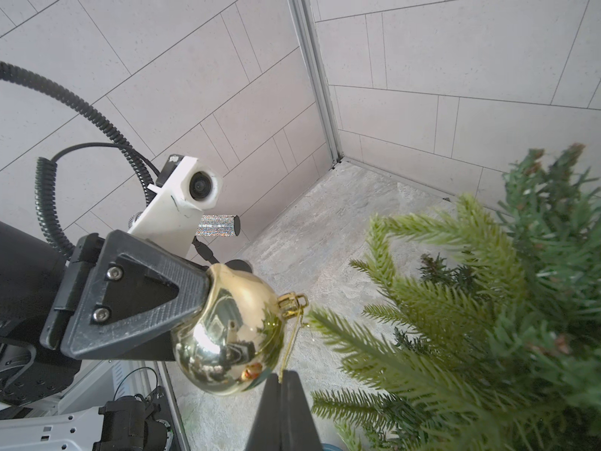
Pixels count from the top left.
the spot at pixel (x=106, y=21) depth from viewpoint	43.3 centimetres
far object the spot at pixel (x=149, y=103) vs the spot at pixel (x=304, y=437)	the spot at pixel (x=149, y=103)
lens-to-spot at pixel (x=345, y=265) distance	57.7 centimetres
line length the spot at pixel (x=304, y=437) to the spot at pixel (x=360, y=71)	64.7 centimetres
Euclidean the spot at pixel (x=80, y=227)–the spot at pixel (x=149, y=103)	29.6 centimetres
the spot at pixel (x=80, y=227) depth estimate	52.0 centimetres
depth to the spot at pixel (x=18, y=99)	39.8 centimetres
